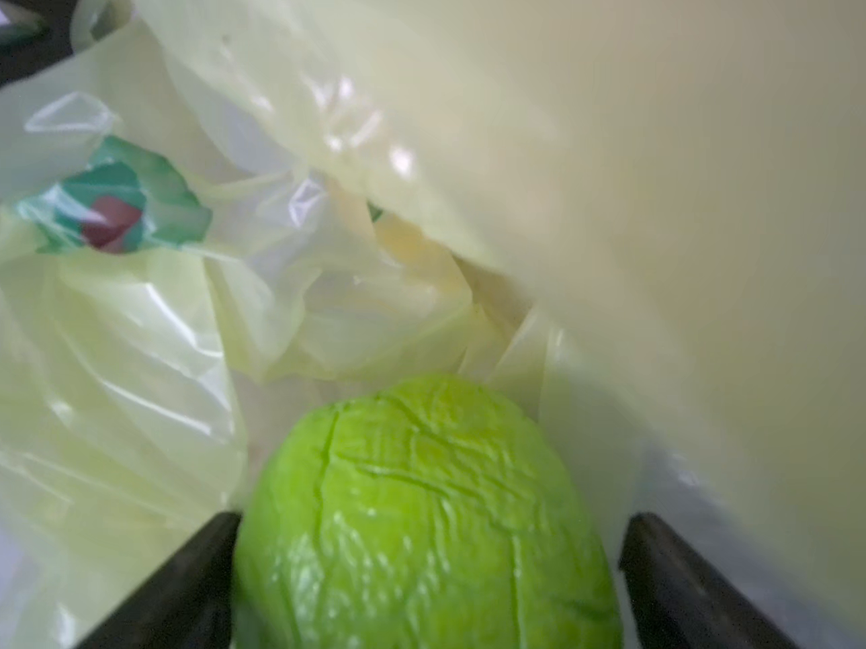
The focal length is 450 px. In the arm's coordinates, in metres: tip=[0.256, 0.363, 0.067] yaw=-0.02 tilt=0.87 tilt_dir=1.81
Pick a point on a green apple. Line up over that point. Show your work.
Green apple: at (424, 574)
Where the gripper would land: (438, 542)
Error right in the image ≈ 0.005 m, ignoring height (the point only appears left of the landing spot because of the viewpoint)
Error up in the image ≈ -0.001 m
Image right, in the arm's axes = (cos(yaw), sin(yaw)) = (cos(-0.02), sin(-0.02)) = (1.000, -0.020)
Image up, in the arm's axes = (-sin(yaw), cos(yaw)) = (0.020, 1.000)
Move = error right × image right + error up × image up = 0.005 × (1.000, -0.020) + (-0.001) × (0.020, 1.000) = (0.005, -0.001) m
Goal = tip + move = (0.256, 0.363) + (0.005, -0.001) = (0.261, 0.362) m
Distance to move = √(0.005² + (-0.001)²) = 0.005 m
Lined up to begin with (within 0.02 m)? 0.005 < 0.02, so yes
